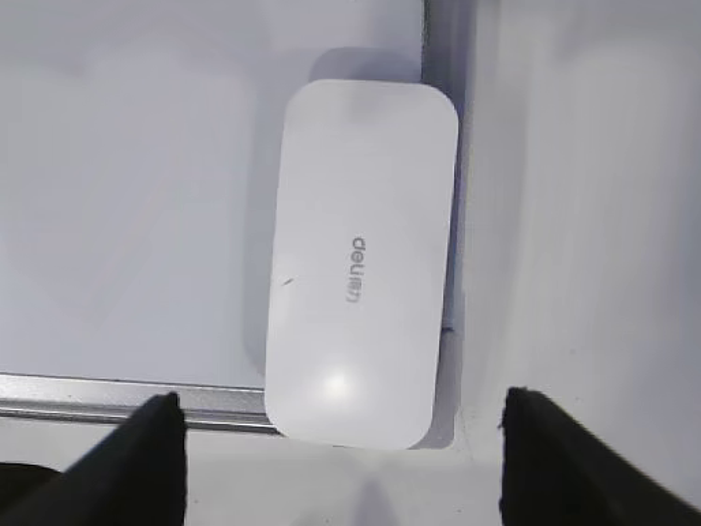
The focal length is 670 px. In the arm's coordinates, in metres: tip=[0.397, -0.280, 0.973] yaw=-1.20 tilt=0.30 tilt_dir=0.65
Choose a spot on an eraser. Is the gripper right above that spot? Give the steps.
Eraser: pixel (358, 250)
Going straight down, the gripper lands at: (361, 321)
Error right in the image ≈ -0.002 m
Error up in the image ≈ 0.025 m
Image right, in the arm's axes = (cos(yaw), sin(yaw)) = (cos(-1.20), sin(-1.20)) = (0.362, -0.932)
Image up, in the arm's axes = (-sin(yaw), cos(yaw)) = (0.932, 0.362)
Move = error right × image right + error up × image up = -0.002 × (0.362, -0.932) + 0.025 × (0.932, 0.362) = (0.023, 0.011) m
Goal = tip + move = (0.397, -0.280) + (0.023, 0.011) = (0.420, -0.269) m
Length of the move = √(0.023² + 0.011²) = 0.025 m
Lined up (within 0.02 m)? 0.025 ≥ 0.02, so no
